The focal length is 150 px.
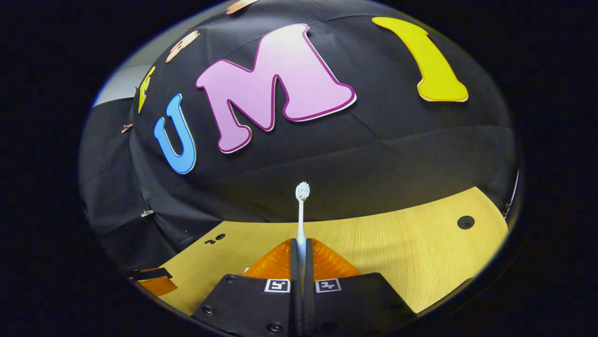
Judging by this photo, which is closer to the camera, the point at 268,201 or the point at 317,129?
the point at 317,129

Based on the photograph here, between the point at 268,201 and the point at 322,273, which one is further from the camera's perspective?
the point at 268,201

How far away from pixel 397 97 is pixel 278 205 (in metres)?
0.44

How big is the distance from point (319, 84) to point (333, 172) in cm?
21.5

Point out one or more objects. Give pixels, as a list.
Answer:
- toothbrush [302, 220]

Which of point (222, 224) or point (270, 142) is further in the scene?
point (222, 224)

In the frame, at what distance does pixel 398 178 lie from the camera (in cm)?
28.8

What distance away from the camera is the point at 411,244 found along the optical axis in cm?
20.8

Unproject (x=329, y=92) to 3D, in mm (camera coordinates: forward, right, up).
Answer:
(241, 56, 170)

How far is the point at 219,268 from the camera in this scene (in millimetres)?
320

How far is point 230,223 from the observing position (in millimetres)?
636

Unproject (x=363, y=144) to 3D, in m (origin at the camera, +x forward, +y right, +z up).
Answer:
(0.276, 0.129, 0.063)

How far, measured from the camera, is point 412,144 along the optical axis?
24.0cm

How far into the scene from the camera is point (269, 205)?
46.2 centimetres

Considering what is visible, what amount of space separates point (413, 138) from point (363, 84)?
158 millimetres

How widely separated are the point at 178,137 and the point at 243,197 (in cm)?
34.0

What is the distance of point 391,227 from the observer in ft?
0.95

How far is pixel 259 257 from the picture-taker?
0.35 meters
